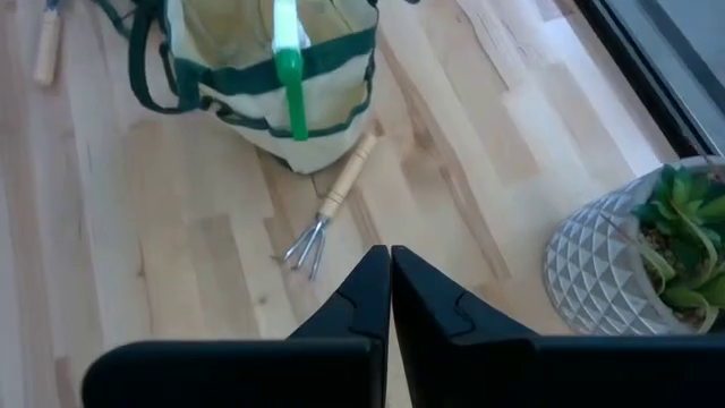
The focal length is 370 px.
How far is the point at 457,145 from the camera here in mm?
379

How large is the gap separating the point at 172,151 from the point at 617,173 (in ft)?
1.49

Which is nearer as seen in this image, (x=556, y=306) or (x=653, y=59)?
(x=556, y=306)

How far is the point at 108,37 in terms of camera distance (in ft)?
1.39

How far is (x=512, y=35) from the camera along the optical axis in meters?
0.42

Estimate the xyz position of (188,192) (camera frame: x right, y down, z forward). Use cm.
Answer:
(-17.1, -1.0, 36.7)

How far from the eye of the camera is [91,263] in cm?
34.6

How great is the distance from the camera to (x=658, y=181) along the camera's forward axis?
0.750ft

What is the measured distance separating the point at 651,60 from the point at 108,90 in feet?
1.93

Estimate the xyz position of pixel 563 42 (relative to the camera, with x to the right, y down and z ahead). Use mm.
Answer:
(230, -181, 414)

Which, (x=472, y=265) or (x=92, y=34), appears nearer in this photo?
(x=472, y=265)

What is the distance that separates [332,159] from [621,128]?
0.30 metres

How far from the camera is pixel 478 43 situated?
415mm

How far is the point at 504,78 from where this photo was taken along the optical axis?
0.40 m

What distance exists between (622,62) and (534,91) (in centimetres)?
10.4

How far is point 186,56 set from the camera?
0.23 metres

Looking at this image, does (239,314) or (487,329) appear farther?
(239,314)

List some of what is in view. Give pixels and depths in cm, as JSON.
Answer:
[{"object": "small fork", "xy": [330, 213], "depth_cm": 34.8}]
